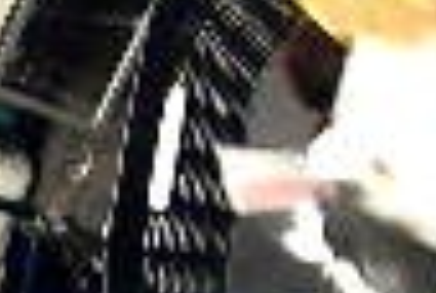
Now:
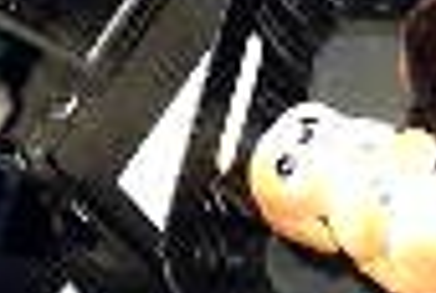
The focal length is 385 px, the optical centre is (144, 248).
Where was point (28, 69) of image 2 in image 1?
[41, 137]
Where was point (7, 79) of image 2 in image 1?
[24, 149]
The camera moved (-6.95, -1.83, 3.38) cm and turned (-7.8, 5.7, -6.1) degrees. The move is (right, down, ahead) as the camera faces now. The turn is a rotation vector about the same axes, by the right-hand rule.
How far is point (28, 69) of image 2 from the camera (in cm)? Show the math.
Same point in image 1: (41, 137)
Lens distortion: too large to triangulate
Depth ≈ 184.0 cm
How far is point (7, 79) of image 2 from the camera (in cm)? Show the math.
Same point in image 1: (24, 149)
Lens distortion: too large to triangulate
Depth ≈ 185.7 cm
